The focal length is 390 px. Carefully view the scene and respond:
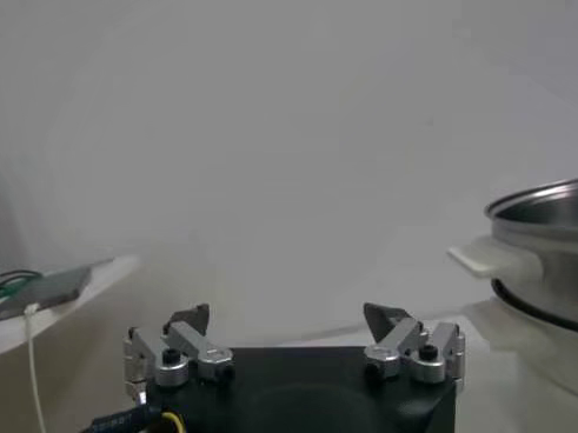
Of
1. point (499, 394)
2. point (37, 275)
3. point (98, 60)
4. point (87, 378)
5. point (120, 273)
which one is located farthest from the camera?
point (87, 378)

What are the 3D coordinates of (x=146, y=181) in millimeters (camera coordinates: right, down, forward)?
(-258, -63, 684)

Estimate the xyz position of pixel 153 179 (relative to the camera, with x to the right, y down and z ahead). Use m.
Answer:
(-0.244, -0.067, 0.683)

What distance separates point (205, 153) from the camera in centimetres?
67.2

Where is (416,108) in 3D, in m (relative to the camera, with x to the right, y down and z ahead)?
(0.206, -0.175, 0.642)

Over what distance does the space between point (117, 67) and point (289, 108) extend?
1.035 feet

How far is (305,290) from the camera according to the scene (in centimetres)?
68.6

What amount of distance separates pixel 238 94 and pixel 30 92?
393 millimetres

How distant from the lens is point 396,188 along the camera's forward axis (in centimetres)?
65.8

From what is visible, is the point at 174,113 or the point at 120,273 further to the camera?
the point at 174,113

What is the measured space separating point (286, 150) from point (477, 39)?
346mm

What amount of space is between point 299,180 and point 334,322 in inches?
10.18

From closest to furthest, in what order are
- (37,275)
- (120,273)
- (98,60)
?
(120,273) → (37,275) → (98,60)

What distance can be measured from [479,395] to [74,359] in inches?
27.69

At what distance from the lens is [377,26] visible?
24.90 inches

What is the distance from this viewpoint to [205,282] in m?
0.696

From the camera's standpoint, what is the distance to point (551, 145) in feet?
2.086

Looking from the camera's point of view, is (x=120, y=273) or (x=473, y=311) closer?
(x=473, y=311)

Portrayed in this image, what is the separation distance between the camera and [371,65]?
63.9cm

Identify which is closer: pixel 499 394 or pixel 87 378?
pixel 499 394

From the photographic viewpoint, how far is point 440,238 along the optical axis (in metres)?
0.663

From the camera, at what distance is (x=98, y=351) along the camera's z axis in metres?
0.726

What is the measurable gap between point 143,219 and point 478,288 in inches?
23.60
